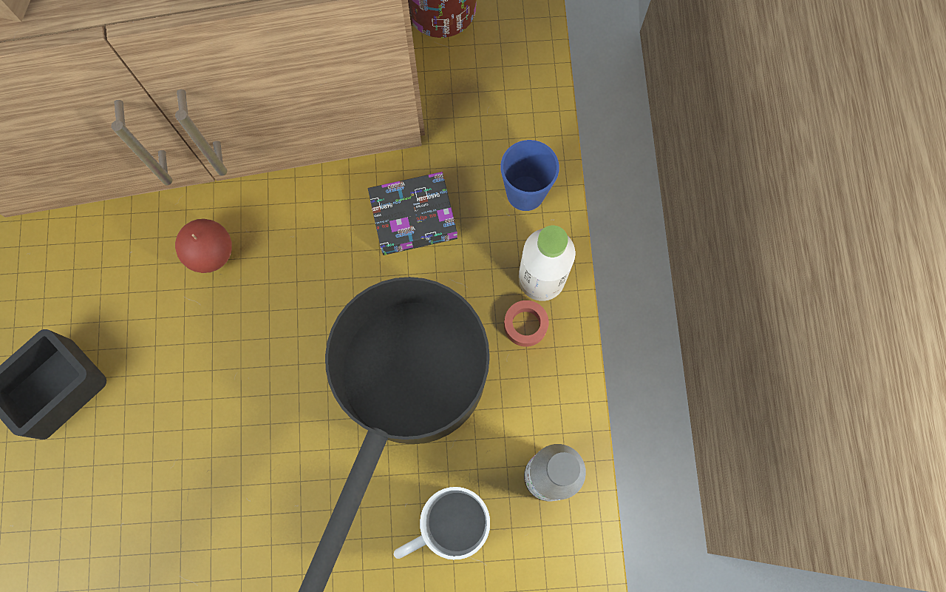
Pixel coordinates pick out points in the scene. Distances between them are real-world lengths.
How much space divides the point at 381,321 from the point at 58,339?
1.151 ft

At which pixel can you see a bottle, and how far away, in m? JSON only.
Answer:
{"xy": [546, 263], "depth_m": 0.876}

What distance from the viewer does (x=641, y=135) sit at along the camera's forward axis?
1853 millimetres

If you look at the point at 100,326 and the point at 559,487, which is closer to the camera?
the point at 559,487

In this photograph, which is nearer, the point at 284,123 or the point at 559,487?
the point at 559,487

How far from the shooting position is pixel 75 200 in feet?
3.297

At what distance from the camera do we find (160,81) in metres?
0.793

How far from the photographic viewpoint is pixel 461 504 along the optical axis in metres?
0.930

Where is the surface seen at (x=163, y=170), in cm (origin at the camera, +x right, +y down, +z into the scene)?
(-32.8, -13.3, 90.3)

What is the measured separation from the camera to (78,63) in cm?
74.3

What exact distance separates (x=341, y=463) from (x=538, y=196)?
1.211 feet

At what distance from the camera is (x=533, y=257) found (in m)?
0.883

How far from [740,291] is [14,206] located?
102.5cm

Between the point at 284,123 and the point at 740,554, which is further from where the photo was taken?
the point at 740,554

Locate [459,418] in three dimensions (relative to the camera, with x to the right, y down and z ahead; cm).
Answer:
(-1.4, 12.4, 86.3)

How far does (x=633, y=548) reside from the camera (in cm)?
164.1

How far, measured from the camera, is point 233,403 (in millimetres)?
962

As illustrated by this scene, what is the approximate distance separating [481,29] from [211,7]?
43.2 cm
